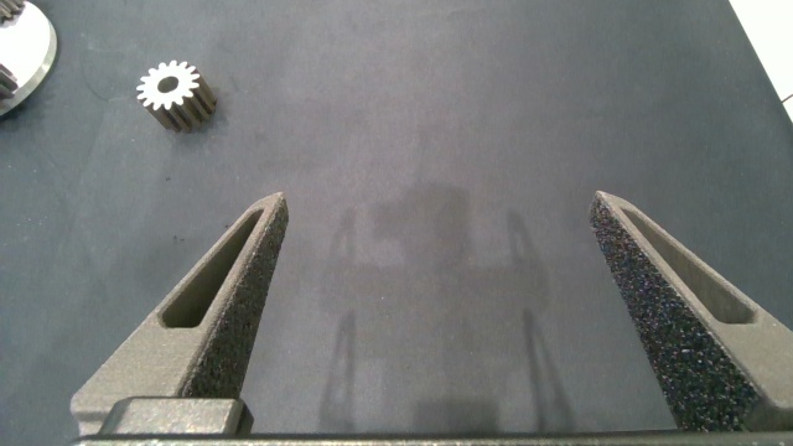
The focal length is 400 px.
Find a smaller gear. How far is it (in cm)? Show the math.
Pixel: (177, 98)
Edges: (154, 116), (200, 76)
Size in the image = sqrt((200 - 154)^2 + (116 - 76)^2) = 61 px
Actual size ≈ 4.0 cm
Distance from the camera = focal length * actual size / size in the image = 400 * 4.0 / 61 = 26.2 cm
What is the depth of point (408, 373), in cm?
21.5
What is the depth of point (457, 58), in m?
0.30
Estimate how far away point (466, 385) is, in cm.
21.1
